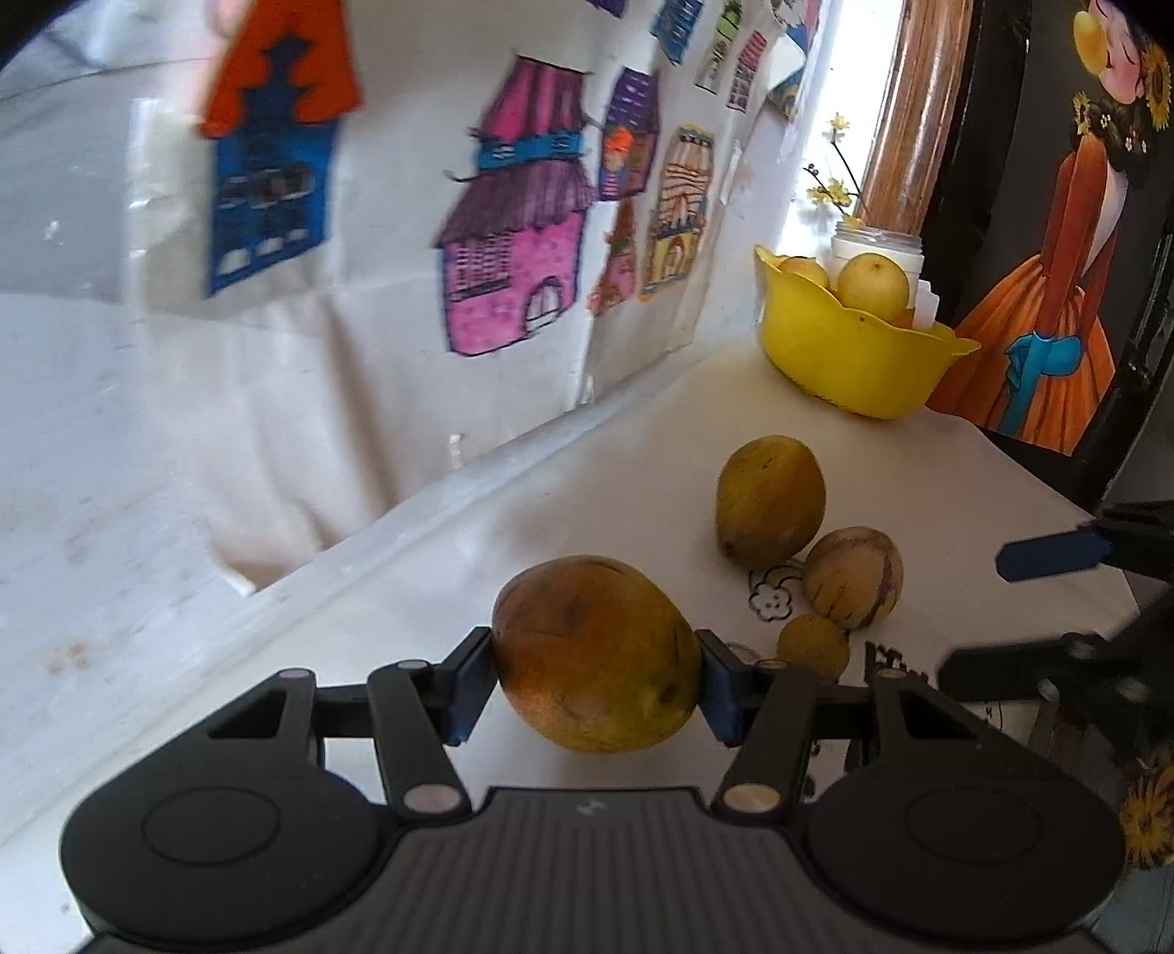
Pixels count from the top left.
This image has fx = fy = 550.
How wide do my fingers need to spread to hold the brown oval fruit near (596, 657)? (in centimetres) That'd be about 4.9cm.
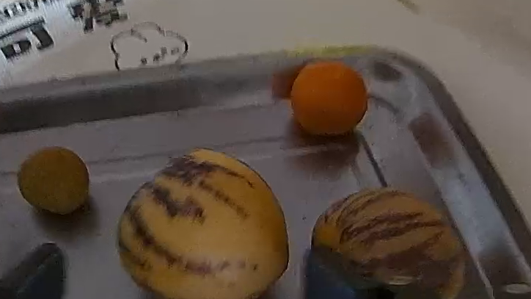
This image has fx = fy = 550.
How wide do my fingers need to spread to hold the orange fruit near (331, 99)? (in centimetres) That'd be about 3.4cm.
